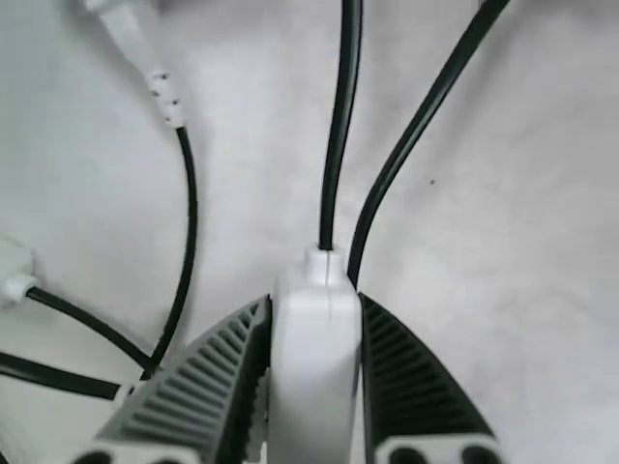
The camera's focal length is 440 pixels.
- From the camera's viewpoint, is pixel [183, 149] closer in than pixel [592, 389]?
(A) Yes
(B) No
- (A)
- Can you tell how far pixel [371, 237] is from the camera?
(A) 6 cm
(B) 14 cm
(C) 1 cm
(D) 3 cm
- (B)
- Please tell me whether pixel [528, 101] or pixel [446, 319] is farther from the camera.
(A) pixel [446, 319]
(B) pixel [528, 101]
- (A)
